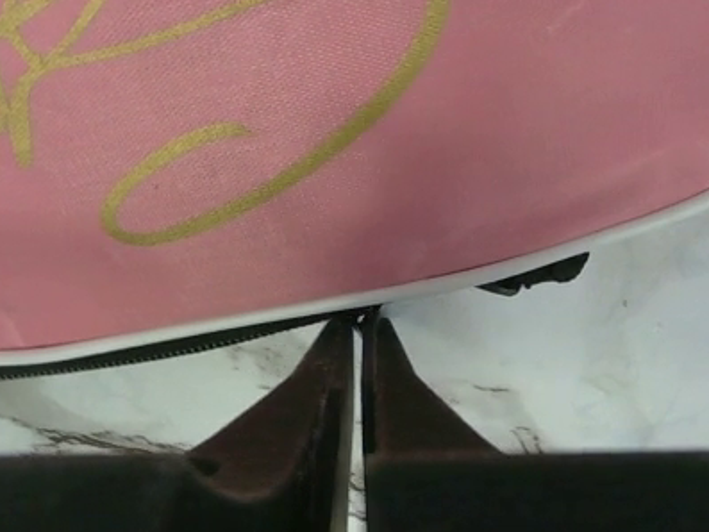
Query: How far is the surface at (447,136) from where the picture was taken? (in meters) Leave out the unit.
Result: 0.123
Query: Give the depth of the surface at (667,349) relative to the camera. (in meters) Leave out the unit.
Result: 0.163
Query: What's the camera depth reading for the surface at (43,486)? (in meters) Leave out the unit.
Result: 0.034
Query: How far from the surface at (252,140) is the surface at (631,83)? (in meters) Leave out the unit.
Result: 0.067
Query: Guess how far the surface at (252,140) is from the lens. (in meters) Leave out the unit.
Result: 0.128
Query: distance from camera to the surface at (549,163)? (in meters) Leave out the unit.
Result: 0.122
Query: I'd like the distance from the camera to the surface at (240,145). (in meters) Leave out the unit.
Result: 0.128
